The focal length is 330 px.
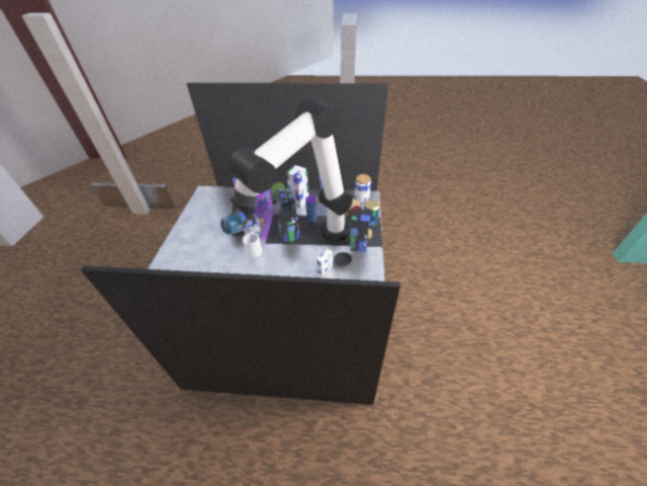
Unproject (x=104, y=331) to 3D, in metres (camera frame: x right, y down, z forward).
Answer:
(-1.398, 0.565, 2.090)

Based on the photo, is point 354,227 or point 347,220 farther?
point 347,220

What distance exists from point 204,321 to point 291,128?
79.3 centimetres

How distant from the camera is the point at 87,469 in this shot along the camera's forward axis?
1563 millimetres

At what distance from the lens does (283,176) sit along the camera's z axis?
2.100 meters

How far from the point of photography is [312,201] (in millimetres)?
1555

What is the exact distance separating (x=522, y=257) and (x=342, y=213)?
1742 mm

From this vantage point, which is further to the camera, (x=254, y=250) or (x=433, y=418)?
(x=433, y=418)

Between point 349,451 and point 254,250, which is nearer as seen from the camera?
point 254,250

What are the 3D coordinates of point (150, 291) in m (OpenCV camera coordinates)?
(-0.612, 0.169, 1.155)

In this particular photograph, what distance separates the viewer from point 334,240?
60.41 inches

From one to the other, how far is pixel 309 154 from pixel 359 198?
0.478m

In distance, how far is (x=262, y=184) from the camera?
100.4cm

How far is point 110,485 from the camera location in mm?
1515

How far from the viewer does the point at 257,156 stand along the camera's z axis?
0.985 meters

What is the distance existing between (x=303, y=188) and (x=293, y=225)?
282 mm

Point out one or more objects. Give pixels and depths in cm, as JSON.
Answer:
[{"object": "box", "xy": [298, 184], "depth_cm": 162.3}, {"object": "jar", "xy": [362, 188], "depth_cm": 166.9}]

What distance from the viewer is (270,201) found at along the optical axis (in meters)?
1.717
